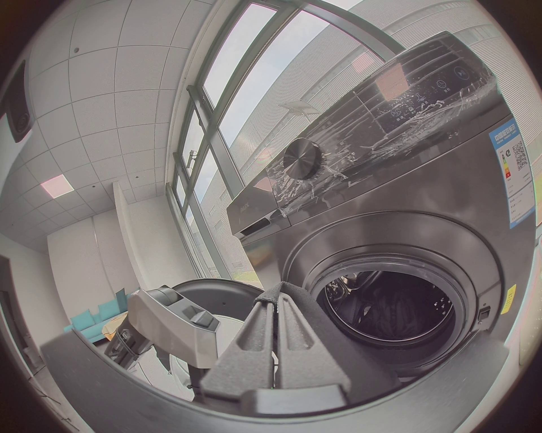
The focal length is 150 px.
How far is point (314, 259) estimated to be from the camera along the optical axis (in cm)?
24.9

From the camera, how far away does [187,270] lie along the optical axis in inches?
122.53

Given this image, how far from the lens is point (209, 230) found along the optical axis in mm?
2449

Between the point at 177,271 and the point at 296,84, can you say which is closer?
the point at 296,84

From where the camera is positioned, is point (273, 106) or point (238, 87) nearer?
point (273, 106)

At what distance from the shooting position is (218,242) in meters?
2.34

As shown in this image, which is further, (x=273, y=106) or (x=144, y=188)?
(x=144, y=188)

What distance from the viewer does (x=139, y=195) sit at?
2756 mm

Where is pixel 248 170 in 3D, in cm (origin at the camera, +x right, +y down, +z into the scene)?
(-21.0, -41.4, 129.9)

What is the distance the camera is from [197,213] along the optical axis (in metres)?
2.44

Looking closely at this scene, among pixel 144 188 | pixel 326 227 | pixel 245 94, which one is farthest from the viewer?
pixel 144 188

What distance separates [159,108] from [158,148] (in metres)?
0.84

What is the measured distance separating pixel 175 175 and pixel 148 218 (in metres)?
1.30

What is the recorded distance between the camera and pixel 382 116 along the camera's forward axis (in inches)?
4.49

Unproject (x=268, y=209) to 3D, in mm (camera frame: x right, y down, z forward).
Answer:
(-6, -12, 271)

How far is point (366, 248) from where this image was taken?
183mm

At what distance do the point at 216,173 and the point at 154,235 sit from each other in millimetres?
2615

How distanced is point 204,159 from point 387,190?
2158 millimetres

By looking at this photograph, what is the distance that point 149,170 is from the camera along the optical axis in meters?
2.35

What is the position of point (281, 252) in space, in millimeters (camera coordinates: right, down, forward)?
(21, 74, 296)

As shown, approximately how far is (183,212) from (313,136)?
3.70m

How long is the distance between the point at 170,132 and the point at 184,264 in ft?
9.34

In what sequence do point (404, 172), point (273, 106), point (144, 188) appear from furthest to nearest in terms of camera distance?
1. point (144, 188)
2. point (273, 106)
3. point (404, 172)
